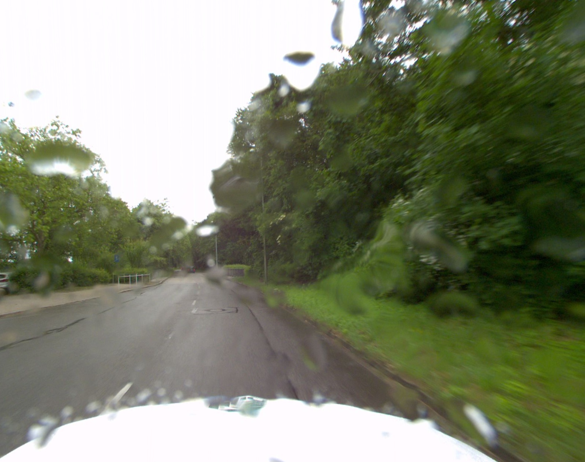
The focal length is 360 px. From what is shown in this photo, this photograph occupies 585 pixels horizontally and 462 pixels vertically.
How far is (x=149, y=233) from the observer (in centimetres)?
6094

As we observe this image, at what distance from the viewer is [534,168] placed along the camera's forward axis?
7.11m

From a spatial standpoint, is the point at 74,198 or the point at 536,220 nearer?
the point at 536,220

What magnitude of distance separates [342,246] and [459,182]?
8.72 metres

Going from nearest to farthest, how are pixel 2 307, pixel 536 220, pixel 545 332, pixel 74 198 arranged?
1. pixel 545 332
2. pixel 536 220
3. pixel 2 307
4. pixel 74 198

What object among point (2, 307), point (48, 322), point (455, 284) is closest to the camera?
point (455, 284)

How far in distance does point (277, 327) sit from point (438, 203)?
4501 millimetres

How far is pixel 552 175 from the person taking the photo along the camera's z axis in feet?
22.5

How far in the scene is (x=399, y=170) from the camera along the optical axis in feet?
23.5

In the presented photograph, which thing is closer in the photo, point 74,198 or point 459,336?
point 459,336

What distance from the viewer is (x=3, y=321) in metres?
10.8

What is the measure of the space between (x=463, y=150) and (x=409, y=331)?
3.02 metres

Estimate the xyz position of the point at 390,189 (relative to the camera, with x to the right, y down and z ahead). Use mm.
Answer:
(3627, -1549, 15191)

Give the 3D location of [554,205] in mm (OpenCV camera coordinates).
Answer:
(4183, -365, 6811)

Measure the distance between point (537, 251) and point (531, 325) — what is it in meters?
1.51

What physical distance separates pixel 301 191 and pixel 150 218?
4819 cm

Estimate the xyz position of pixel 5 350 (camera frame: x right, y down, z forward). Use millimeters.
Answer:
(-5765, 2352, 6319)

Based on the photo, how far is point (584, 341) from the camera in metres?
4.64

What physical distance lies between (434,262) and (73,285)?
26.2 metres

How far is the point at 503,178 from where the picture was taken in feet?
23.8

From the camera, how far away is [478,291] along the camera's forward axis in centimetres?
777

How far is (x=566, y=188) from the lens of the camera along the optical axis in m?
6.52

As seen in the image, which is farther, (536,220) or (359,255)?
(359,255)
